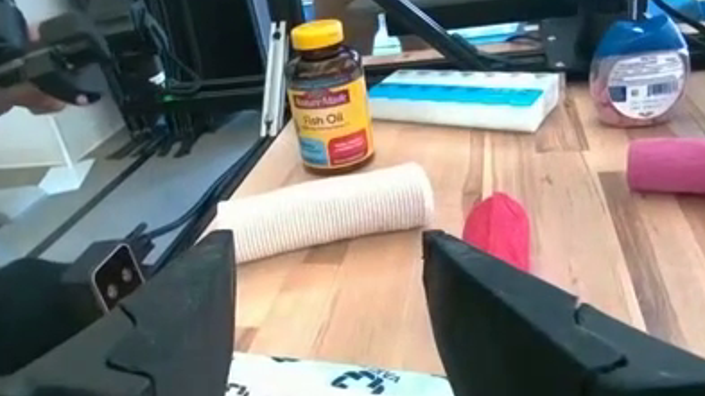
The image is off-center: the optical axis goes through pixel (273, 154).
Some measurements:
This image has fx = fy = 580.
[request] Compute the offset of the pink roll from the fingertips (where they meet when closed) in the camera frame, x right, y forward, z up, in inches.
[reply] [10.8, 11.4, 0.3]
